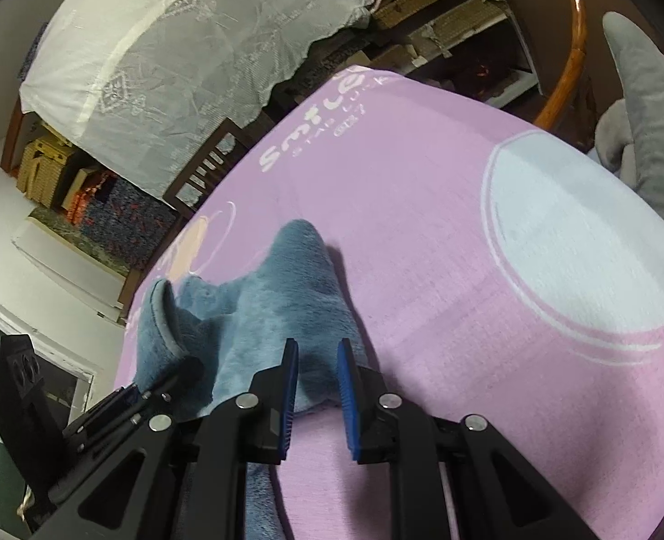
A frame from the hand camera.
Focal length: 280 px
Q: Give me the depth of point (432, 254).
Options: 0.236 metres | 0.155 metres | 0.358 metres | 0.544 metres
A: 0.155 metres
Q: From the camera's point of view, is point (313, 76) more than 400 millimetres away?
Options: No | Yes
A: Yes
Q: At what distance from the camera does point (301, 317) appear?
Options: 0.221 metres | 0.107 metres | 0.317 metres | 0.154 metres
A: 0.154 metres
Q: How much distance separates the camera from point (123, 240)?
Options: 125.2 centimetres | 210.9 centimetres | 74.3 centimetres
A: 125.2 centimetres
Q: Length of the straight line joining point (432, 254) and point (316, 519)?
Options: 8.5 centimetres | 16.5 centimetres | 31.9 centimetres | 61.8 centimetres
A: 16.5 centimetres
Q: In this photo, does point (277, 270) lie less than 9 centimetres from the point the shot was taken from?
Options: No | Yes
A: No
